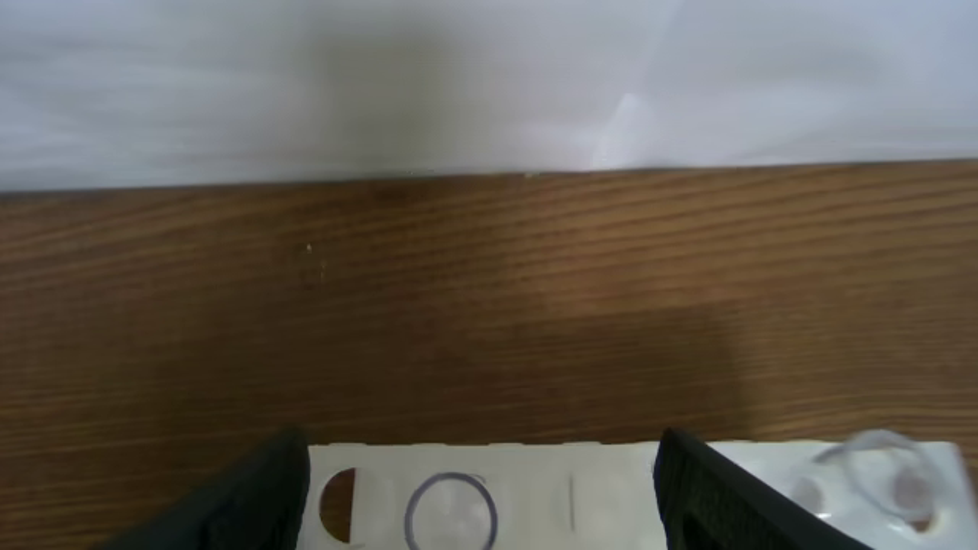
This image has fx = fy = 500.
[request] what sideways move puts the gripper in line with the white perforated plastic rack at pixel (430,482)?
[reply] 2 centimetres to the left
[request] To have my jaws aim straight at the white perforated plastic rack, which way in my camera view: up or down?
[reply] down
[request] fingertips to the white perforated plastic rack, forward component along the gripper's axis only?
[reply] 7 centimetres
